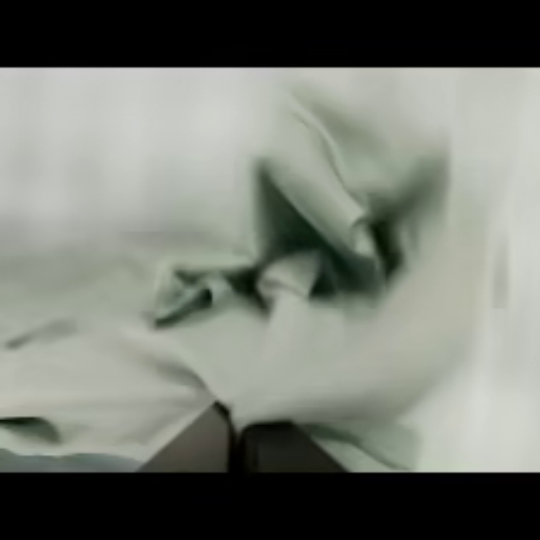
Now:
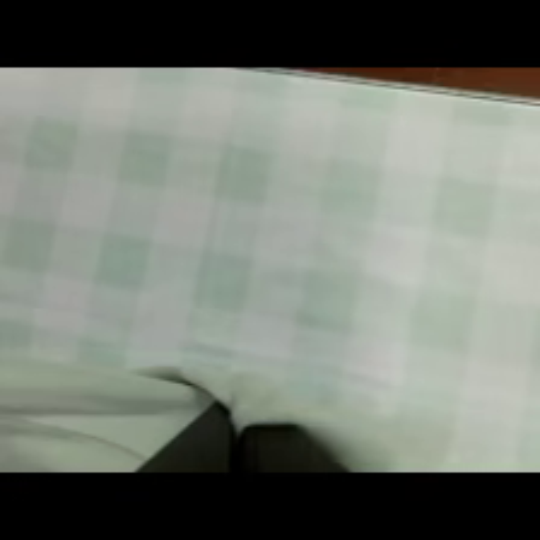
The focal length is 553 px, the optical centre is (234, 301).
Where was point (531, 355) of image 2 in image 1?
out of view
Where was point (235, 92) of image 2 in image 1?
out of view
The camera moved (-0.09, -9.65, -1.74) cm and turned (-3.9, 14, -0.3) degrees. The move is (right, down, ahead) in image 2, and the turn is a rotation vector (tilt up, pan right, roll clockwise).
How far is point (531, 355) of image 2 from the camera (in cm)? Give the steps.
Match in image 1: out of view, so can't triangulate
Estimated depth ≈ 36.4 cm
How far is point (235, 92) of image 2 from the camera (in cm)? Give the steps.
Match in image 1: out of view, so can't triangulate
Estimated depth ≈ 41.6 cm
